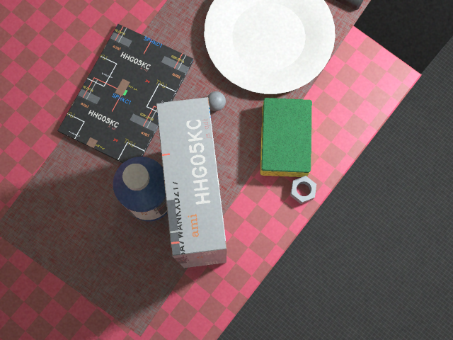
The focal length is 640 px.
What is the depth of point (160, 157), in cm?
89.3
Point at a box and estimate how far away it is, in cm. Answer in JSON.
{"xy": [191, 183], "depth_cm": 67.8}
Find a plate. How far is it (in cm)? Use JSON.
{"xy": [270, 42], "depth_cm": 92.6}
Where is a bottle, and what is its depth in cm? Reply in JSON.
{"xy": [141, 188], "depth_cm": 74.7}
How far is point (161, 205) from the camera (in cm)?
80.2
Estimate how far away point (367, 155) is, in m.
1.85
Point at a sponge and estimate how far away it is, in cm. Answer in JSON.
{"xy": [286, 137], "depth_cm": 86.2}
